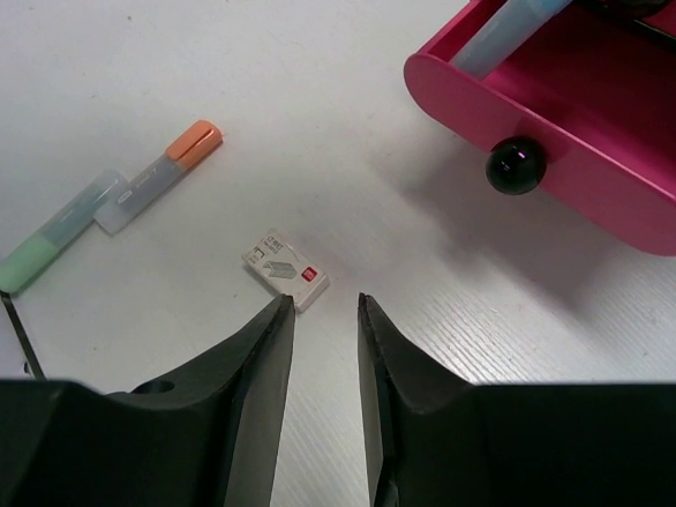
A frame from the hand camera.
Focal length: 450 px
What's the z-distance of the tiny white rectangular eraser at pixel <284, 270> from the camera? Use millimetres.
304 millimetres
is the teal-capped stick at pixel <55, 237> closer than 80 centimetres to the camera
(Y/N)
Y
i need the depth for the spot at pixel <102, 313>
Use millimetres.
322 millimetres
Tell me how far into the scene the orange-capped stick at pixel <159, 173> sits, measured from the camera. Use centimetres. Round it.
36 centimetres
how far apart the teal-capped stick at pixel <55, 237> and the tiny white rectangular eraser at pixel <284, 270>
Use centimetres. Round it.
18 centimetres
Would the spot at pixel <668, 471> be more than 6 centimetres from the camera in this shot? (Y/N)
N
